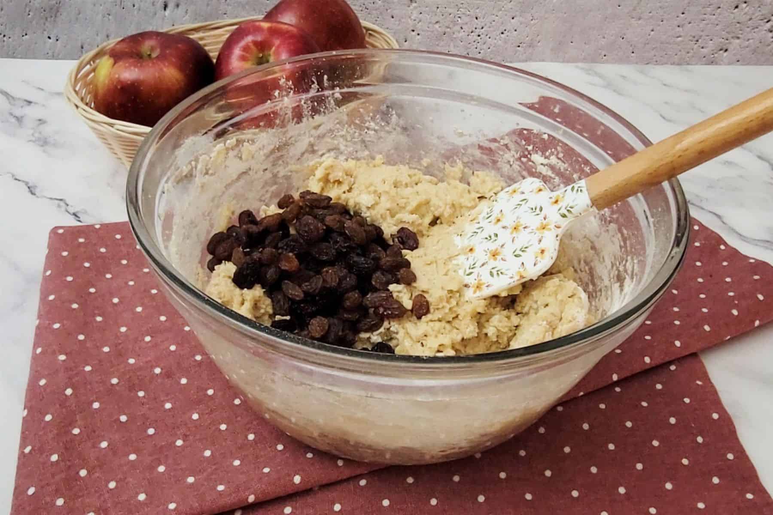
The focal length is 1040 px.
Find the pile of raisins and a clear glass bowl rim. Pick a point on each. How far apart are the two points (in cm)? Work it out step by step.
Pile of raisins: at (321, 268), depth ≈ 52.5 cm
Clear glass bowl rim: at (381, 357), depth ≈ 40.6 cm
Gap across the image ≈ 4.6 cm
Depth gap = 52.5 - 40.6 = 11.9 cm
Distance = sqrt(gap across the image^2 + depth gap^2) = sqrt(4.6^2 + 11.9^2) = 12.8 cm
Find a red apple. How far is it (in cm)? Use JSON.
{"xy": [149, 76], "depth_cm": 61.7}
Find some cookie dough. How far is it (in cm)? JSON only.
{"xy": [432, 266], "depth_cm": 52.8}
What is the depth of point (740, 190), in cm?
68.6
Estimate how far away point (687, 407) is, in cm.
52.6
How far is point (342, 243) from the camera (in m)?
0.530
